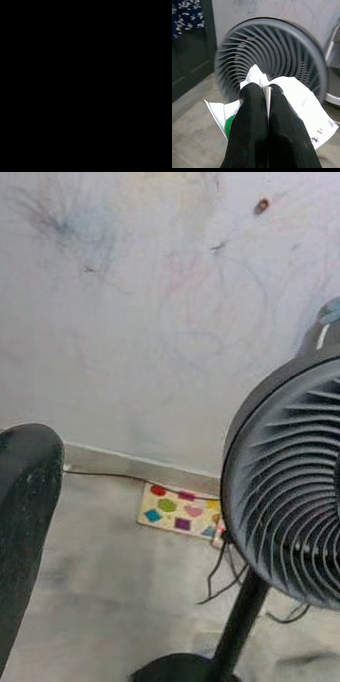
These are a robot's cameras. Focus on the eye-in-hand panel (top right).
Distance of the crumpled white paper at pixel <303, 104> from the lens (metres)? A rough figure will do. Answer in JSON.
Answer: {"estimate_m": 0.11}
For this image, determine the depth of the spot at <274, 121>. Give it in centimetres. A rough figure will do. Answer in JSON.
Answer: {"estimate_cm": 6}
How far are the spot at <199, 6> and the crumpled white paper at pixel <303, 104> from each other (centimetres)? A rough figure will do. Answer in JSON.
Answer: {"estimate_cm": 105}
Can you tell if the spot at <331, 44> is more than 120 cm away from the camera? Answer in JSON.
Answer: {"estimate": false}
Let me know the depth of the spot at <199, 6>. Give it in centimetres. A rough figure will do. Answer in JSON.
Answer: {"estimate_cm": 92}
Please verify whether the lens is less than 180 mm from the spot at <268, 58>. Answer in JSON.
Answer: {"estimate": false}
